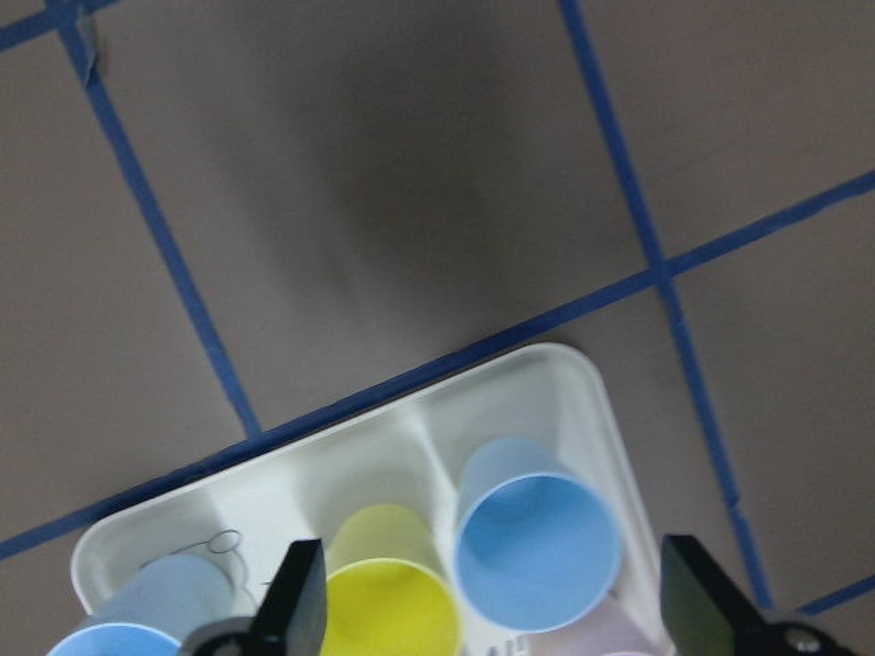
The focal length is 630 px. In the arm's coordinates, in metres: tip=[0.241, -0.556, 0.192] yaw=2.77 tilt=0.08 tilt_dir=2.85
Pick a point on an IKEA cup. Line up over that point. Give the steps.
IKEA cup: at (539, 545)
Where the gripper would land: (437, 397)
Gap right in the image ~ 0.048 m
Gap up in the image ~ -0.071 m
Image right, in the arm's axes = (cos(yaw), sin(yaw)) = (cos(2.77), sin(2.77)) = (-0.932, 0.363)
Image up, in the arm's axes = (-sin(yaw), cos(yaw)) = (-0.363, -0.932)
Move = gap right * image right + gap up * image up = 0.048 * (-0.932, 0.363) + (-0.071) * (-0.363, -0.932) = (-0.019, 0.084) m
Goal = tip + move = (0.241, -0.556) + (-0.019, 0.084) = (0.222, -0.472) m
Length of the move = sqrt((-0.019)**2 + 0.084**2) = 0.086 m
Lined up to begin with (within 0.02 m)? 0.086 >= 0.02, so no
